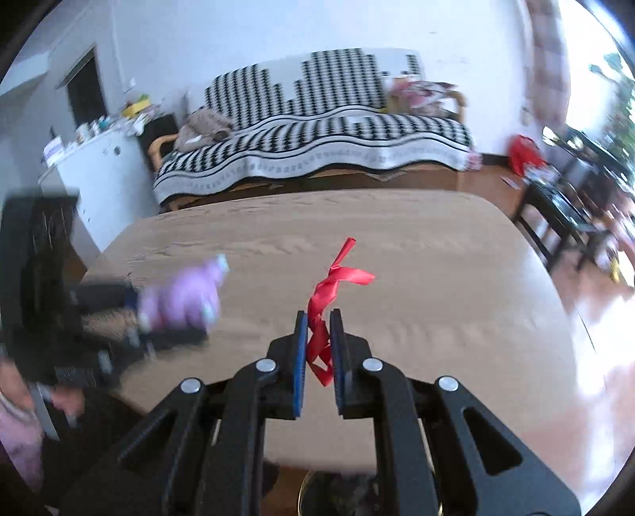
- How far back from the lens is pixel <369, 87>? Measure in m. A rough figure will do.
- 1.23m.
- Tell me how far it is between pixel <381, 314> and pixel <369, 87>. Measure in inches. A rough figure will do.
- 59in.
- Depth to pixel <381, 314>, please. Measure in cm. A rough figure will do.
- 31cm.
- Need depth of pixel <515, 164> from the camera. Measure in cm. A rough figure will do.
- 151cm.
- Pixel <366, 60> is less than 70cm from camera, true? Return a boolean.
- False
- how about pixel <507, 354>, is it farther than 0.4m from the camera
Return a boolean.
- False
